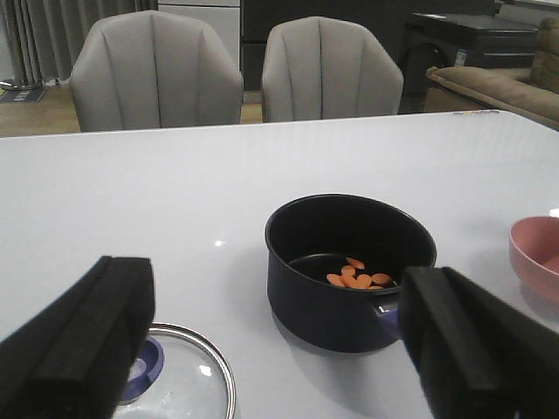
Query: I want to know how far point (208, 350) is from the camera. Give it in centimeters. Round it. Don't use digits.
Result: forty-one centimetres
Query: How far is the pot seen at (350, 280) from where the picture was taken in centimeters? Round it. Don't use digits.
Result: fifty centimetres
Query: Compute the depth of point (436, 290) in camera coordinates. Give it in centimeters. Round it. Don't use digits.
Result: ten centimetres
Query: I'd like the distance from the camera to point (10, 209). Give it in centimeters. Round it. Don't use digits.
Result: sixty-one centimetres
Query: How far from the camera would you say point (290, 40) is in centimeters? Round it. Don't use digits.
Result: one hundred twenty-four centimetres
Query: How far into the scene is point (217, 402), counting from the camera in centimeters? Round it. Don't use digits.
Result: thirty-six centimetres
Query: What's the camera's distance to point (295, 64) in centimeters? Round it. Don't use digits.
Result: one hundred twenty-four centimetres
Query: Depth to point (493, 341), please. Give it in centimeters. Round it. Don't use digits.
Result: eight centimetres
